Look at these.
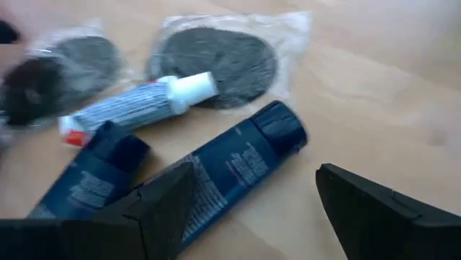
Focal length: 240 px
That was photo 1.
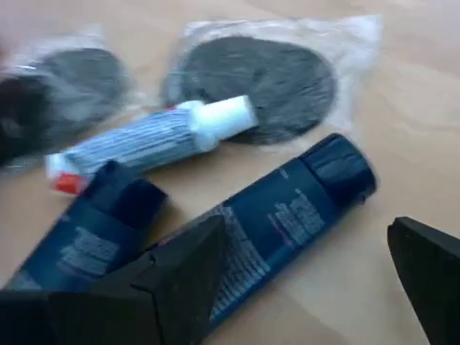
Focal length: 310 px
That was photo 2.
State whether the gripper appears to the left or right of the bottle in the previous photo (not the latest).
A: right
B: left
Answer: A: right
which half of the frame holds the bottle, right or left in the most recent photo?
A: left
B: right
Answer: A: left
